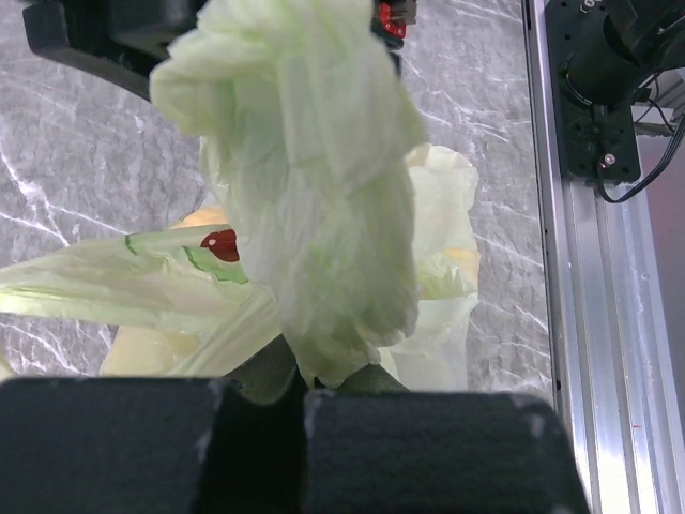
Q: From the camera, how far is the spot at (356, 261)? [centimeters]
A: ~8.3 cm
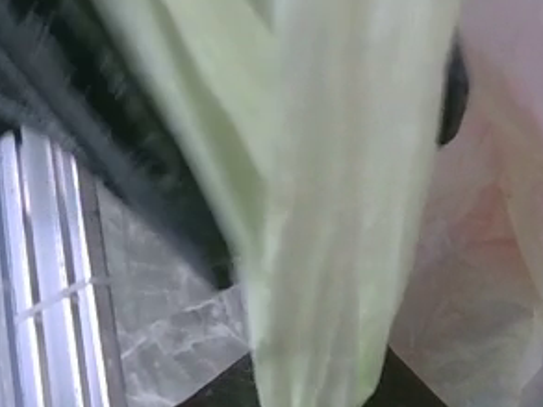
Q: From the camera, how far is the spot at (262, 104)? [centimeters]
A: ~7.7 cm
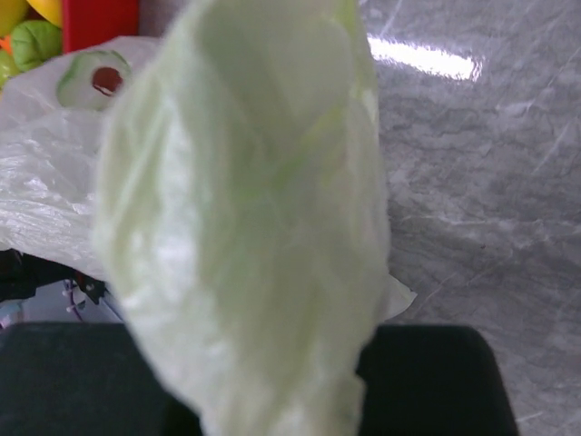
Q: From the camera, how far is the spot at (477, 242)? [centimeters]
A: ~21.9 cm
